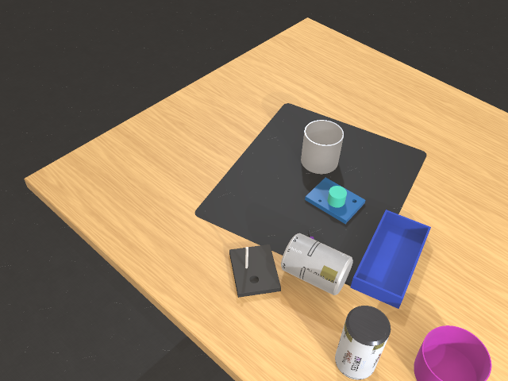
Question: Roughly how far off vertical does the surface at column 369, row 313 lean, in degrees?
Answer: 90

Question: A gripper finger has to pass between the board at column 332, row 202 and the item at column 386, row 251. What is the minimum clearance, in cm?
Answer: 5.1

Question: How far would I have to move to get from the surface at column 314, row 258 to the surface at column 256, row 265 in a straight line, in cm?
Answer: 11.7

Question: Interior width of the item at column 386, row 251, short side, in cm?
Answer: 8.3

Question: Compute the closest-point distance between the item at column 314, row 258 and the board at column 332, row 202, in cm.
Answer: 10.8

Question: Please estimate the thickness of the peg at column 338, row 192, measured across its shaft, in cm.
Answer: 3.6

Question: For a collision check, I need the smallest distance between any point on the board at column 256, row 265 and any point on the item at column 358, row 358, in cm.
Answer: 14.3

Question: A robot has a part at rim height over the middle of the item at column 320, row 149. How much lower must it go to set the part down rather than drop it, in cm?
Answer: 7.9

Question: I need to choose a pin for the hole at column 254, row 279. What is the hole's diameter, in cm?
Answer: 1.7

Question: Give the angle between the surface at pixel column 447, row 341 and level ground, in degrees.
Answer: 86

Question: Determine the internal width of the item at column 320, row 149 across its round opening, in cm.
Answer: 7.8

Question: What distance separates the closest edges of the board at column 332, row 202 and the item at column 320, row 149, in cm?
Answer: 2.0

